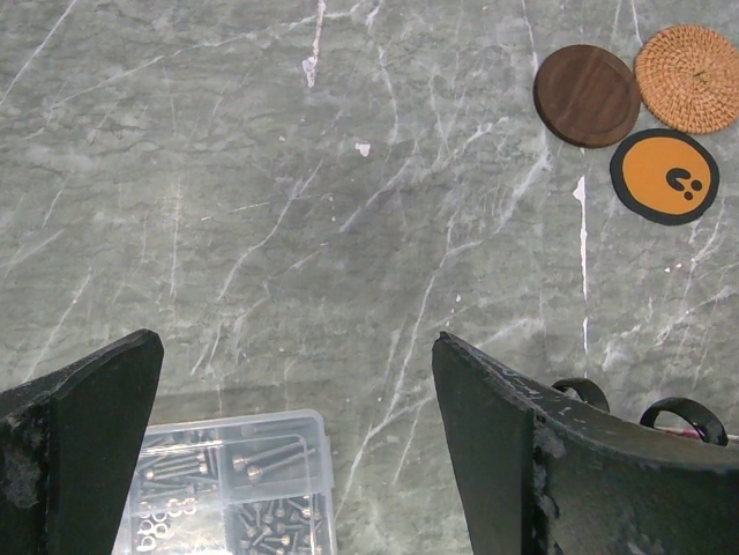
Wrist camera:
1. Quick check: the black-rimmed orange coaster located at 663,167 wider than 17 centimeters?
No
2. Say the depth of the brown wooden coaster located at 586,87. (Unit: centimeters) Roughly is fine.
It's roughly 41 centimeters from the lens.
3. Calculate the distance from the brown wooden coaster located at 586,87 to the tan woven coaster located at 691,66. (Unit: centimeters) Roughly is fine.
10 centimeters
